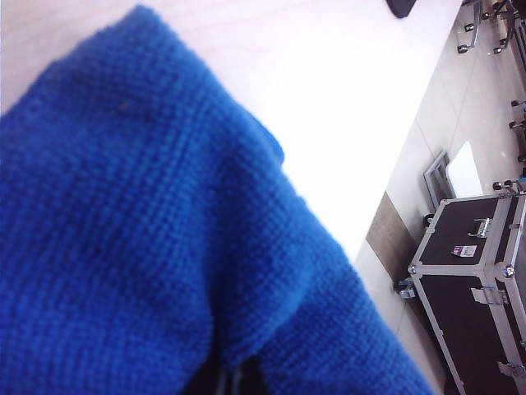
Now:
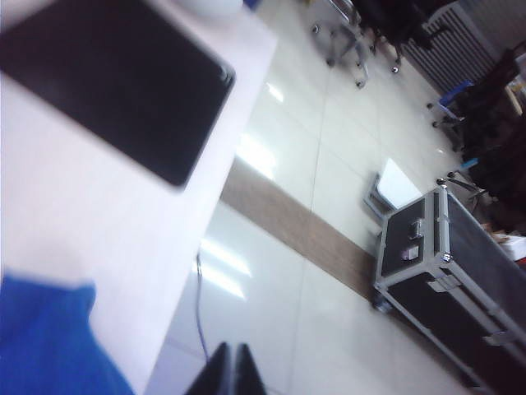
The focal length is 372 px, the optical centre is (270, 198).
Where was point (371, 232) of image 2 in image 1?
[419, 210]
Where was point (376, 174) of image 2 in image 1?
[444, 153]
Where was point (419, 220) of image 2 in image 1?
[486, 220]
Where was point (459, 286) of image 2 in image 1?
[503, 305]
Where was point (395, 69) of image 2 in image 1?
[497, 49]
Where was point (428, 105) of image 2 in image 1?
[513, 102]
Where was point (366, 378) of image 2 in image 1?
hidden
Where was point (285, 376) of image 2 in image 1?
hidden
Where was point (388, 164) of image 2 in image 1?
[463, 147]
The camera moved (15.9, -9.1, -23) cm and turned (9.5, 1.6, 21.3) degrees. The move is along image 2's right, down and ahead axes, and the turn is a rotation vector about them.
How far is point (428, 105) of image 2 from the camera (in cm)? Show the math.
Same point in image 1: (513, 102)
Lens distortion: small
With the camera's turn undone = (513, 102) rotated by (-9.5, -1.6, -21.3) degrees = (451, 91)
Parallax in x = 451 - 428 = 23 px
Pixels from centre = 451 - 270 = 181 px
Depth = (focal length * move right - pixels from centre * move ahead) / parallax = (372 * 15.9 - 181 * (-23)) / 23 = (5914.8 - (-4163)) / 23 = 10077.8 / 23 = 438.2 cm
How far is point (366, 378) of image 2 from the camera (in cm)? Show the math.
Same point in image 1: hidden, so can't triangulate
Depth by eye ~ 158.9 cm
